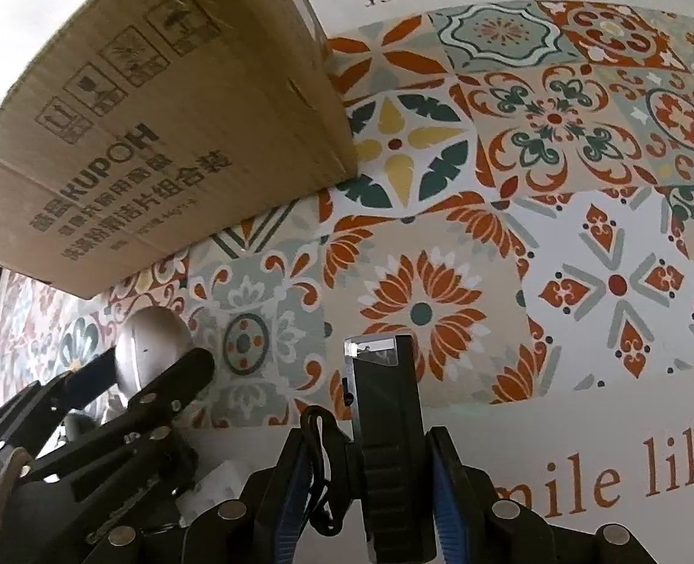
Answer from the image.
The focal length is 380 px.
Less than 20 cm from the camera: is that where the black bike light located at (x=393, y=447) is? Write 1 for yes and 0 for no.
1
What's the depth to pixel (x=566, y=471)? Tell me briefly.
In this image, the depth of pixel (x=566, y=471) is roughly 11.8 cm.
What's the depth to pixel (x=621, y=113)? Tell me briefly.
From the lens, pixel (x=621, y=113) is about 16.1 cm away.
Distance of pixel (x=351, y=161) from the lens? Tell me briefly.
Looking through the camera, pixel (x=351, y=161) is about 18.5 cm away.
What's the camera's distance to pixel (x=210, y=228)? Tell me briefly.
Pixel (x=210, y=228) lies at roughly 21.0 cm from the camera.
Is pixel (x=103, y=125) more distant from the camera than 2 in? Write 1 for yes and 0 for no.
1
